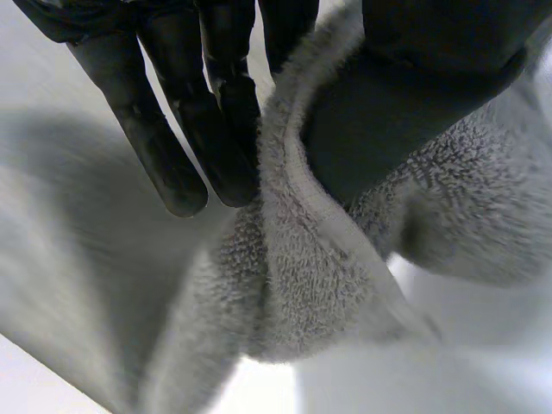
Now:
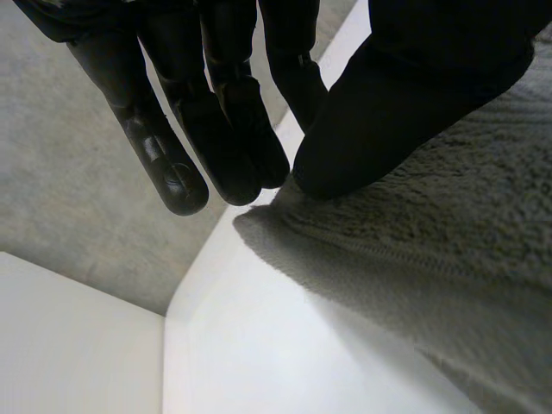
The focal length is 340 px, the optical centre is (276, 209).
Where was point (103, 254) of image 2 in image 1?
[108, 361]
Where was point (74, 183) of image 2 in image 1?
[102, 289]
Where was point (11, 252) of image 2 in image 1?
[24, 346]
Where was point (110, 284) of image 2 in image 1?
[107, 394]
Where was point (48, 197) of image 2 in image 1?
[75, 299]
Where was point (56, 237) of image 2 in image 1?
[70, 338]
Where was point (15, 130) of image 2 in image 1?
[66, 236]
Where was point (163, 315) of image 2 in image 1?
out of view
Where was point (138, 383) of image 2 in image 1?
out of view
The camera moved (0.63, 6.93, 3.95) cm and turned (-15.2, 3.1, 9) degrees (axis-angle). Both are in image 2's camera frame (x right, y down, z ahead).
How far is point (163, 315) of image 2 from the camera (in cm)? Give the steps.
In image 1: out of view, so can't triangulate
Depth ≈ 60.4 cm
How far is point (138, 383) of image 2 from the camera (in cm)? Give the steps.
In image 1: out of view, so can't triangulate
Depth ≈ 41.5 cm
